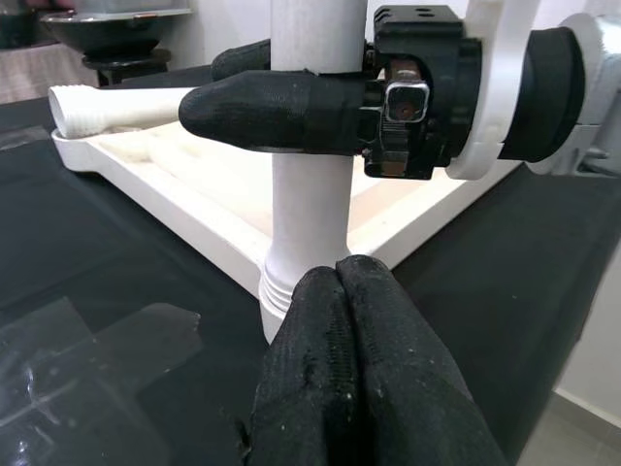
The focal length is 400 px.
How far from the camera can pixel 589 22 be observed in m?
0.119

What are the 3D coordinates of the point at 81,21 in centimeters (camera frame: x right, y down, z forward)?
(-51.3, -46.6, 87.0)

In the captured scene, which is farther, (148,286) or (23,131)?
(23,131)

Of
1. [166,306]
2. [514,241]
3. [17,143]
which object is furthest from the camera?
[17,143]

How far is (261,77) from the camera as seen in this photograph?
0.115m

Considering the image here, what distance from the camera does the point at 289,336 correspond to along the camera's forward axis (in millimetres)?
67

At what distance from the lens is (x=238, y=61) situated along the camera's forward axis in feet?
0.503

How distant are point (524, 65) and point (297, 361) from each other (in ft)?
0.372

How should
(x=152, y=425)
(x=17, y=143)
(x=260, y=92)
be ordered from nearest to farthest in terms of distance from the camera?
(x=260, y=92)
(x=152, y=425)
(x=17, y=143)

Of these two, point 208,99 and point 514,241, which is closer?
point 208,99

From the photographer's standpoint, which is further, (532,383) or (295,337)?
(532,383)

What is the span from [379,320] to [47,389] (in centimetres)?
18.5

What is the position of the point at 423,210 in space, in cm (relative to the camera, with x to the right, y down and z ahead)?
(6.9, -1.4, 24.7)

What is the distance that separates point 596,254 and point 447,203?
0.109m

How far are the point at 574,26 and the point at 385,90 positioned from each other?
0.225 ft

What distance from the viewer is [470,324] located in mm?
215

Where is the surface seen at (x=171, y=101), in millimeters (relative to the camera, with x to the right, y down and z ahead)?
(-145, -133, 400)

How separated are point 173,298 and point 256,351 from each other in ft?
0.217

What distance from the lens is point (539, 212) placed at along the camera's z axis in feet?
1.037

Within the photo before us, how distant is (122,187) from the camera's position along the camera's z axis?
31.9 cm

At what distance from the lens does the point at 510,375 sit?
0.190m

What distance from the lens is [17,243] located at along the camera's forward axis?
11.00 inches

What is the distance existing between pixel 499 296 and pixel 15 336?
0.271m
